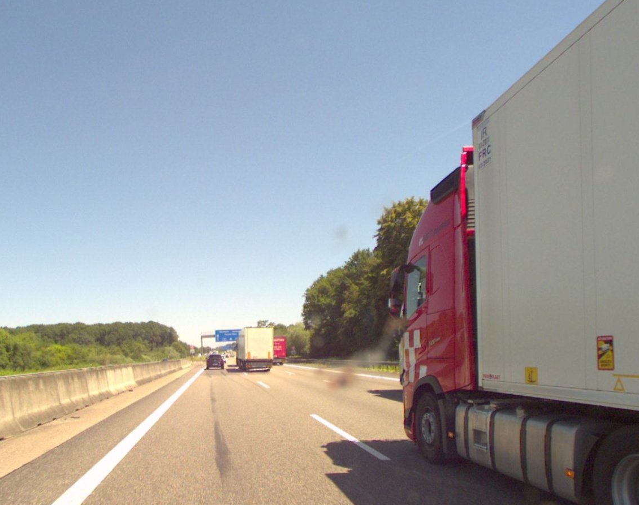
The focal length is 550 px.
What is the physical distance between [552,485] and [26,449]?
7543 millimetres

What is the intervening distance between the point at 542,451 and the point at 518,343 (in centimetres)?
100

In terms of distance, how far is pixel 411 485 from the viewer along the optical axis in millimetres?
6216

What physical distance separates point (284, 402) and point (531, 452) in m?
12.0

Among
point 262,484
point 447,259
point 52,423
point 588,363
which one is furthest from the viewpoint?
point 52,423

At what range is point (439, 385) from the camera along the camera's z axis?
741 centimetres

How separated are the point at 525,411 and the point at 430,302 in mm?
2594

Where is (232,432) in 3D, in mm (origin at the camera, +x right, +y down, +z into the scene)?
(-1687, 3429, 10175)

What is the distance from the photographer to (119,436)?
9.34 meters

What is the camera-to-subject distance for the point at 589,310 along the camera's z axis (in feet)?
15.3

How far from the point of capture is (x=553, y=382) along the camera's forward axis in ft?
16.6

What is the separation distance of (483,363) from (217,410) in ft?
32.0

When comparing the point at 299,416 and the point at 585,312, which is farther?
the point at 299,416

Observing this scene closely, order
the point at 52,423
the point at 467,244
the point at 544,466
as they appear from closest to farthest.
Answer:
the point at 544,466
the point at 467,244
the point at 52,423

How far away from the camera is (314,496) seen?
219 inches

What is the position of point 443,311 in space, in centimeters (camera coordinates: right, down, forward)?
(151, 78, 746)

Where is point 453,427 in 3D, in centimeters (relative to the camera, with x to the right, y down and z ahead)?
(159, 213, 694)

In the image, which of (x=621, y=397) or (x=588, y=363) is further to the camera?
(x=588, y=363)

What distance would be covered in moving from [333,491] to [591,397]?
267cm

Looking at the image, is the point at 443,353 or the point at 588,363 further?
the point at 443,353

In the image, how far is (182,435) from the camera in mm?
9857

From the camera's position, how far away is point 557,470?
16.4 ft

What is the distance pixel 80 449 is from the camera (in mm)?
8113
